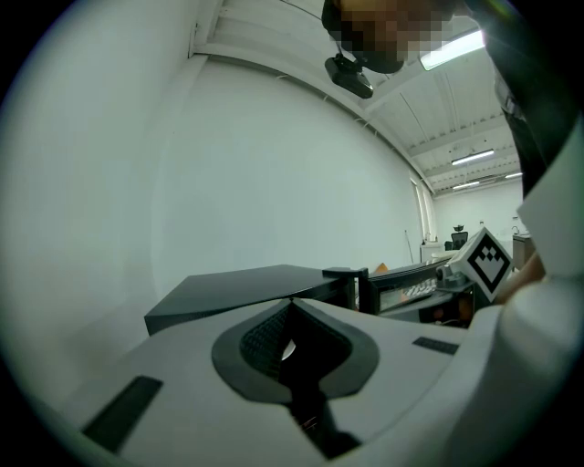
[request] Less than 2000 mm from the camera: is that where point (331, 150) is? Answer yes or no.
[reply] Yes.
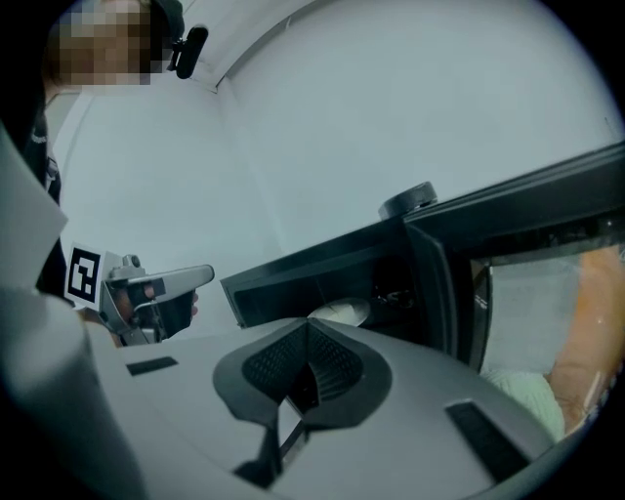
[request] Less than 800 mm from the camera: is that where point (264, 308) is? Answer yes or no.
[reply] Yes.
